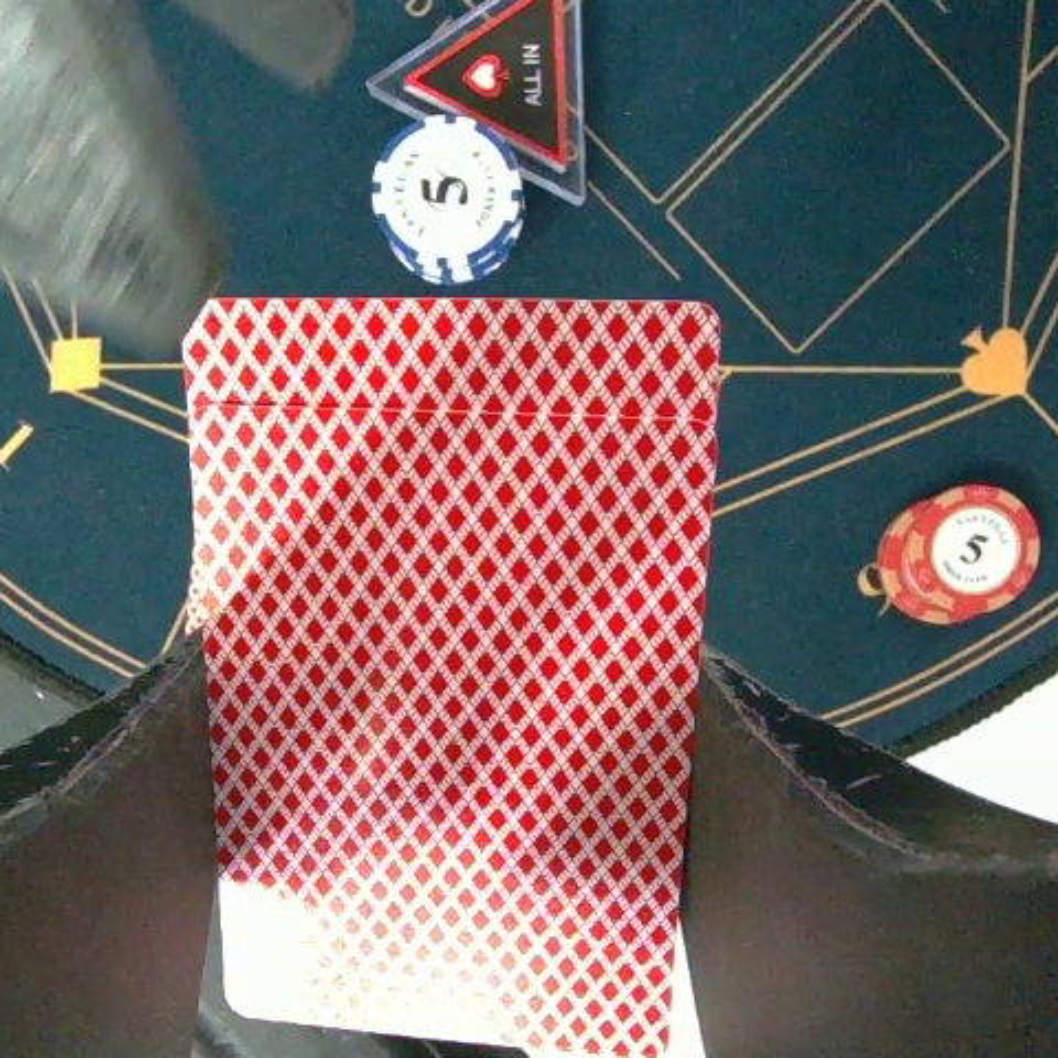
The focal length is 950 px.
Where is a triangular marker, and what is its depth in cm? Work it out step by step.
Position in the image: (497, 71)
Endpoints: (393, 105), (581, 101)
Size in pixels = sqrt((581 - 393)^2 + (105 - 101)^2) = 188 px
True size ≈ 5.5 cm
Distance from the camera = focal length * true size / size in pixels = 950 * 5.5 / 188 = 27.8 cm
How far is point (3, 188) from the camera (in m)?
0.084
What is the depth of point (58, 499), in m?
0.302
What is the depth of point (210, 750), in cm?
12.3
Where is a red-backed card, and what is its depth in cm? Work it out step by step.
Position in the image: (450, 452)
Endpoints: (211, 673), (695, 679)
Size in pixels = sqrt((695 - 211)^2 + (679 - 673)^2) = 484 px
True size ≈ 6.1 cm
Distance from the camera = focal length * true size / size in pixels = 950 * 6.1 / 484 = 12.0 cm
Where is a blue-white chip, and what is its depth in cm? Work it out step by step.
Position in the image: (444, 181)
Endpoints: (413, 124), (488, 274)
Size in pixels = sqrt((488 - 413)^2 + (274 - 124)^2) = 168 px
True size ≈ 4.4 cm
Distance from the camera = focal length * true size / size in pixels = 950 * 4.4 / 168 = 24.9 cm
